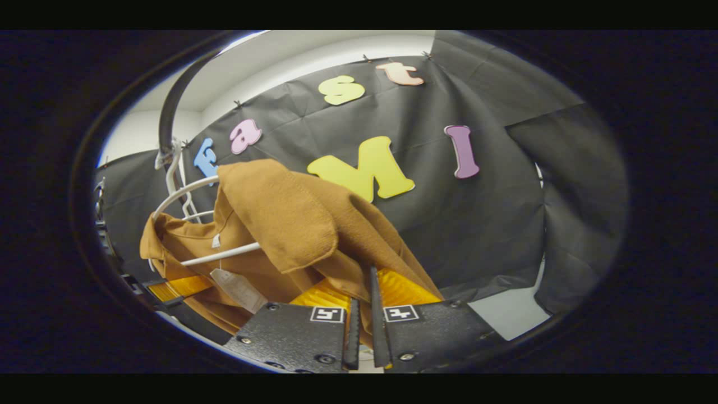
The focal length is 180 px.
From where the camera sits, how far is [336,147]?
62.7 cm

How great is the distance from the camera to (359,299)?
90 millimetres

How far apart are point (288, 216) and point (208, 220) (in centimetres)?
76.1

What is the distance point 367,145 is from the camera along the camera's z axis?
616mm

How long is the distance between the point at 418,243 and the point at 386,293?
1.978 feet

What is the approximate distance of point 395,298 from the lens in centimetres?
8.8

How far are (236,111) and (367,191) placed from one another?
2.394ft

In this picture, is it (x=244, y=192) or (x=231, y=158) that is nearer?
(x=244, y=192)

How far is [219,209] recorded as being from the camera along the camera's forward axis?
5.48 inches

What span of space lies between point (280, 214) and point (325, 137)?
60.8 centimetres

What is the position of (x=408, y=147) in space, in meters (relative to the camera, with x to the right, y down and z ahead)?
(0.178, -0.250, 0.615)

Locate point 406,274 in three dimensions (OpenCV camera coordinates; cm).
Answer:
(3.7, 6.1, 13.0)

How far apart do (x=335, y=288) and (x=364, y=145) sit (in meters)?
0.60

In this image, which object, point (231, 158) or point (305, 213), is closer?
point (305, 213)

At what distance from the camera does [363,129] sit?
60.8 cm

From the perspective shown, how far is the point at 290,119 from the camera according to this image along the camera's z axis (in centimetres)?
60.2

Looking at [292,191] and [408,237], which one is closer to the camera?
[292,191]

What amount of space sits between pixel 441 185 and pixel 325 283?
620 millimetres

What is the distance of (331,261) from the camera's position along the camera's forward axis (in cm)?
10.3

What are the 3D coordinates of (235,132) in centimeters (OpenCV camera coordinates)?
(-53.3, -35.9, 56.2)

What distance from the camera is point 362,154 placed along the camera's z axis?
0.62m
